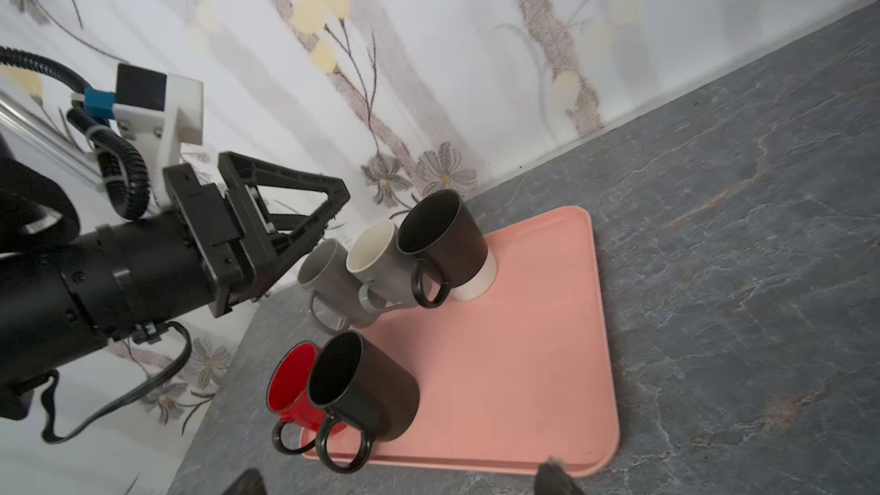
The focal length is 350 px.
**Question:** Where, left or right, would the red cup be in a left-right mirrored copy of the picture?
**Answer:** right

**Question:** Which side of the frame, right or left, is free of the red cup?
**Answer:** right

